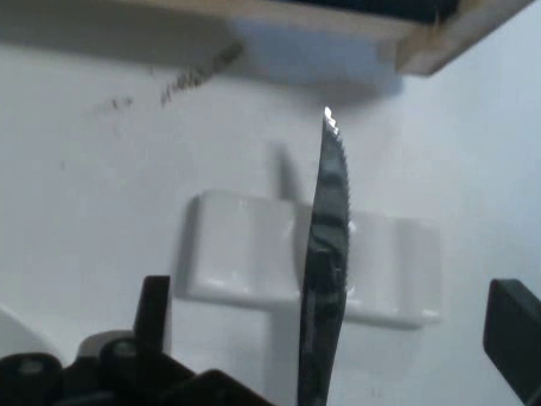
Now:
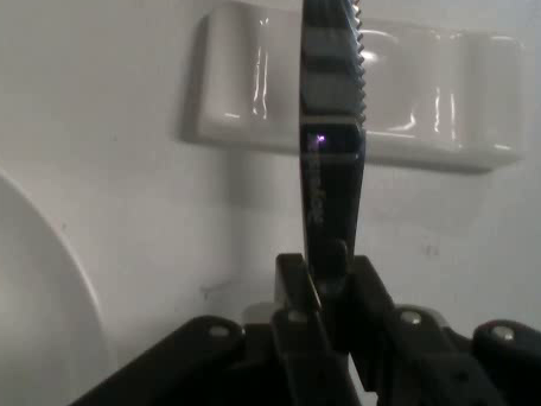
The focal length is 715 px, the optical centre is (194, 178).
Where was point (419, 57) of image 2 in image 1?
[363, 237]
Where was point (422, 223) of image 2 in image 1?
[367, 371]
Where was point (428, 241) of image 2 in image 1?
[372, 386]
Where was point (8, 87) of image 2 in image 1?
[38, 248]
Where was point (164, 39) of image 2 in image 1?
[164, 213]
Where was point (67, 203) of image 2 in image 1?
[79, 346]
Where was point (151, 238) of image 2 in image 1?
hidden
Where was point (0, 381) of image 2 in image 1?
out of view
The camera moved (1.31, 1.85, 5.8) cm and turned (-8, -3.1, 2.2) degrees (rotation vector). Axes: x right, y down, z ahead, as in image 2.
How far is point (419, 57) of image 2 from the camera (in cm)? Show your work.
Match in image 1: (363, 237)
Lens distortion: small
Corrected for the turn = (363, 237) rotated by (8, 3.1, -2.2) degrees = (404, 130)
Shift in y = 130 − 57 = 73 px
Pixels from centre = 130 − 178 = -48 px
Depth = (focal length × move down − pixels from centre × move ahead) ÷ shift = (715 × 1.85 − (-48) × 5.8) ÷ 73 = (1322.75 − (-278.4)) ÷ 73 = 1601.15 ÷ 73 = 21.9 cm
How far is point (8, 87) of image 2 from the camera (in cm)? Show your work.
Match in image 1: (38, 248)
Lens distortion: small
Corrected for the turn = (38, 248) rotated by (8, 3.1, -2.2) degrees = (80, 153)
Shift in x = 80 − 8 = 72 px
Pixels from centre = 80 − 194 = -114 px
Depth = (focal length × move right − pixels from centre × move ahead) ÷ shift = (715 × 1.31 − (-114) × 5.8) ÷ 72 = (936.65 − (-661.2)) ÷ 72 = 1597.85 ÷ 72 = 22.2 cm
